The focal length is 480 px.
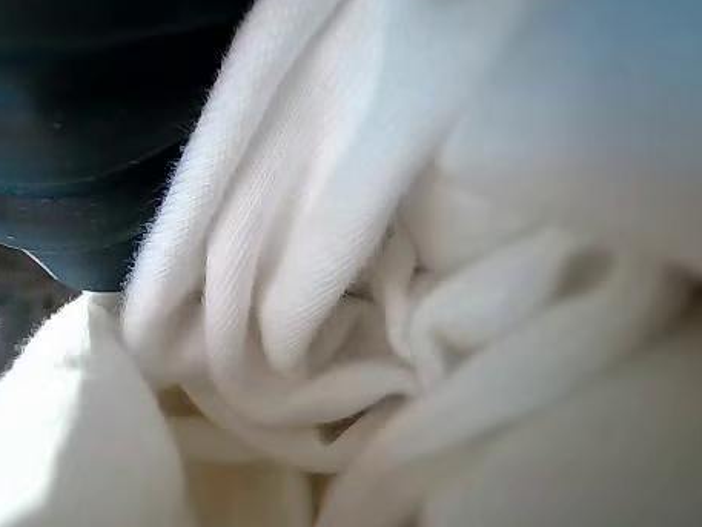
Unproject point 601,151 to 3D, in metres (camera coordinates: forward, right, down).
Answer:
(0.069, 0.033, -0.015)

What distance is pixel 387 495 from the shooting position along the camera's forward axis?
0.071m

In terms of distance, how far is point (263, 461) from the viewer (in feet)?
0.244

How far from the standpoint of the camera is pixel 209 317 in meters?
0.063

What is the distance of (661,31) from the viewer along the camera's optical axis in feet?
0.209

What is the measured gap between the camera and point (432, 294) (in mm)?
69

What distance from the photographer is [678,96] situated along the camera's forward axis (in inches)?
2.62

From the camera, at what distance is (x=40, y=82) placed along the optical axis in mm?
55

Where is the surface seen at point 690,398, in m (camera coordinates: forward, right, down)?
(0.065, 0.043, 0.017)

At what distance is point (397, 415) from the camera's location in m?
0.072

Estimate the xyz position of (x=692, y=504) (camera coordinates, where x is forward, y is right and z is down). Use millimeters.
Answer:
(61, 41, 29)

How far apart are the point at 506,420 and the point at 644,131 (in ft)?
0.140

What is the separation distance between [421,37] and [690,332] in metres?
0.053

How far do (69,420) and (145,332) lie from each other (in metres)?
0.014

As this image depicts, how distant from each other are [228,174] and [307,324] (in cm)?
2.2

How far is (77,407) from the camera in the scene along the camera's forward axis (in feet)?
0.191
